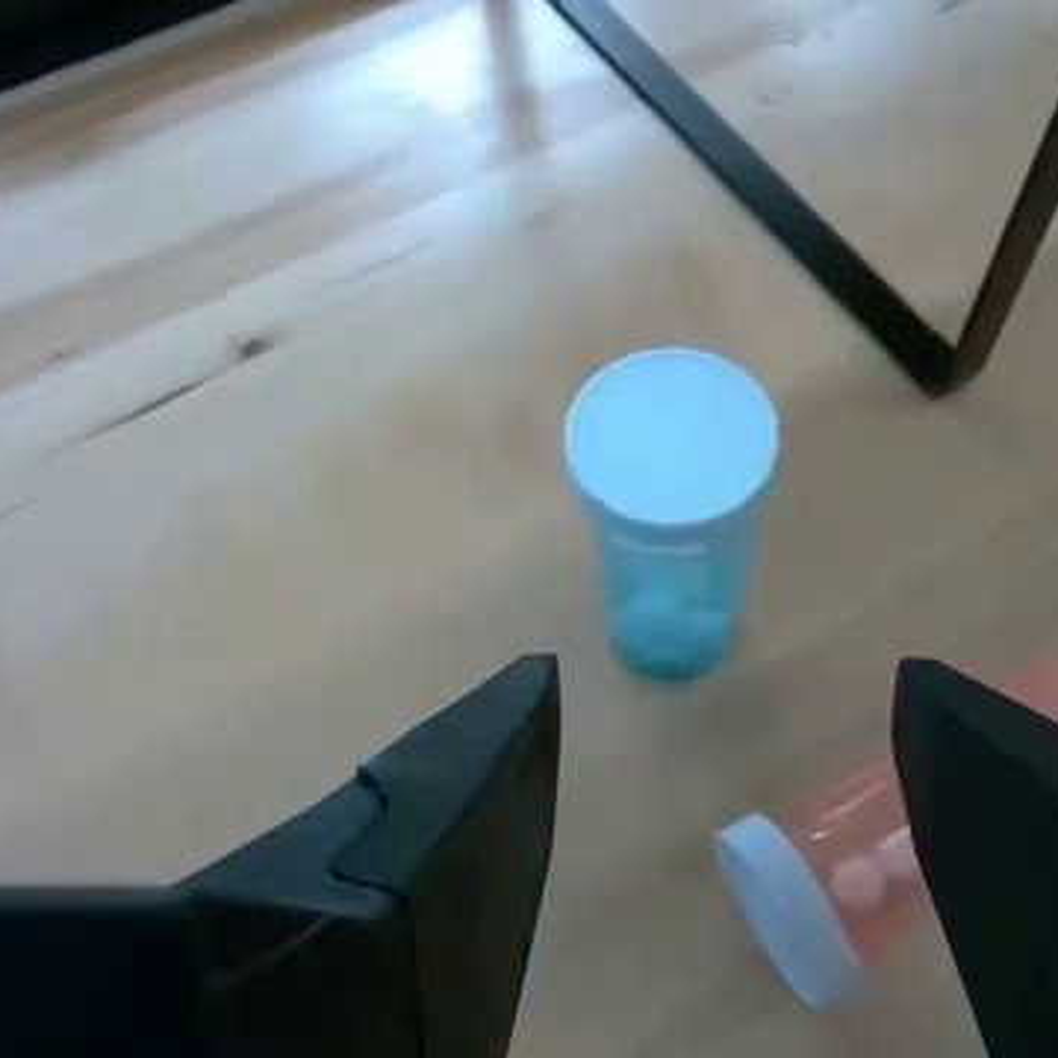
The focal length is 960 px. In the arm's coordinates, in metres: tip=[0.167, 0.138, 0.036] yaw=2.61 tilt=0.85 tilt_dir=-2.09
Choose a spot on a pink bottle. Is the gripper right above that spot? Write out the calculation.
Pink bottle: pixel (891, 867)
Where the gripper would land: (726, 811)
Gap right in the image ≈ 0.026 m
Gap up in the image ≈ -0.009 m
Image right, in the arm's axes = (cos(yaw), sin(yaw)) = (cos(2.61), sin(2.61)) = (-0.862, 0.507)
Image up, in the arm's axes = (-sin(yaw), cos(yaw)) = (-0.507, -0.862)
Move = gap right * image right + gap up * image up = 0.026 * (-0.862, 0.507) + (-0.009) * (-0.507, -0.862) = (-0.018, 0.021) m
Target = tip + move = (0.167, 0.138) + (-0.018, 0.021) = (0.149, 0.159) m
Length of the move = sqrt((-0.018)^2 + 0.021^2) = 0.028 m
Lined up (within 0.02 m)? 0.028 >= 0.02, so no
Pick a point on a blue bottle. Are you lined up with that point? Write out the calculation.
Blue bottle: pixel (673, 546)
Where the gripper would land: (726, 811)
Gap right in the image ≈ -0.008 m
Gap up in the image ≈ 0.020 m
Image right, in the arm's axes = (cos(yaw), sin(yaw)) = (cos(2.61), sin(2.61)) = (-0.862, 0.507)
Image up, in the arm's axes = (-sin(yaw), cos(yaw)) = (-0.507, -0.862)
Move = gap right * image right + gap up * image up = -0.008 * (-0.862, 0.507) + 0.020 * (-0.507, -0.862) = (-0.003, -0.021) m
Target = tip + move = (0.167, 0.138) + (-0.003, -0.021) = (0.164, 0.117) m
Length of the move = sqrt((-0.003)^2 + (-0.021)^2) = 0.021 m
Lined up (within 0.02 m)? 0.021 >= 0.02, so no
